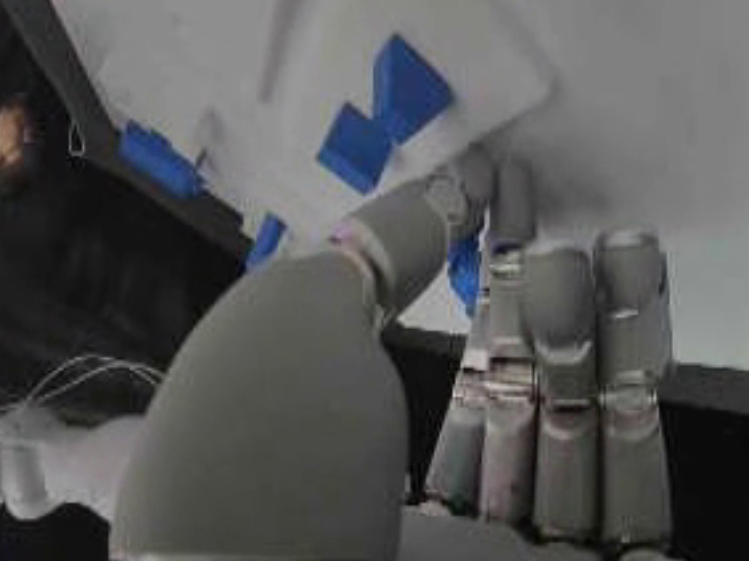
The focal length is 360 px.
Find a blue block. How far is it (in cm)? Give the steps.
Pixel: (411, 93)
Edges: (376, 59), (427, 120)
Apparent size = √((427 − 376)² + (120 − 59)²) = 80 px
Real size ≈ 1.9 cm
Distance = focal length × real size ÷ apparent size = 360 × 1.9 ÷ 80 = 8.6 cm
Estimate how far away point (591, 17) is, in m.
0.065
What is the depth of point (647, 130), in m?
0.082
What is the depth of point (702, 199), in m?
0.088
